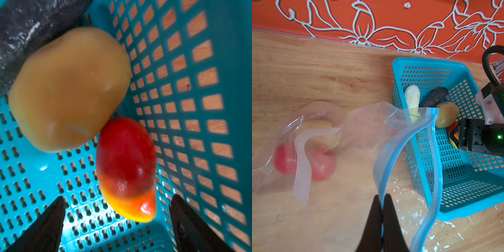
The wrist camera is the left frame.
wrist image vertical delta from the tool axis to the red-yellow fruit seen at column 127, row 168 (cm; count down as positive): -1.5
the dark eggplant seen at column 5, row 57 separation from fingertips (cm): 12.4
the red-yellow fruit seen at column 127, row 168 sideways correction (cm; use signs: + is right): 0.7
